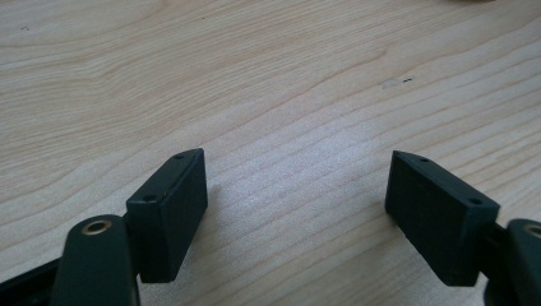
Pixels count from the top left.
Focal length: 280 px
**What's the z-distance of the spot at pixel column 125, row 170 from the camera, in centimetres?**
11.2cm

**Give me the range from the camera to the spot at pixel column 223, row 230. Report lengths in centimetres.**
10.1cm

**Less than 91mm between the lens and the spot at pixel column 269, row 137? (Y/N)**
N

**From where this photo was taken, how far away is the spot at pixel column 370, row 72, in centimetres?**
14.0cm

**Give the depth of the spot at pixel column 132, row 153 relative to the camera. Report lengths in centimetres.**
11.6cm

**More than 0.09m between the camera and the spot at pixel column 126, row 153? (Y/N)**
Y

